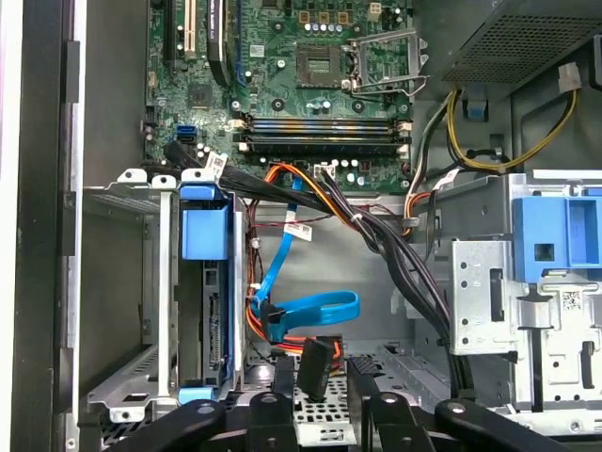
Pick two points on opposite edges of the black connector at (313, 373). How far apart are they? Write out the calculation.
Real size ≈ 2.8 cm
Edge pixels: (309, 399), (320, 340)
Size in the image = √((320 − 309)² + (399 − 340)²) = 60 px
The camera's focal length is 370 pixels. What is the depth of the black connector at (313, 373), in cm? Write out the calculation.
Distance = focal length × real size ÷ size in the image = 370 × 2.8 ÷ 60 = 17.3 cm
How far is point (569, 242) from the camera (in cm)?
19.3
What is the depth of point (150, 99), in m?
0.336
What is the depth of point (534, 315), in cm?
19.6
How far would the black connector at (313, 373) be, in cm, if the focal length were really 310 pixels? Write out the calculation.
Distance = focal length × real size ÷ size in the image = 310 × 2.8 ÷ 60 = 14.5 cm
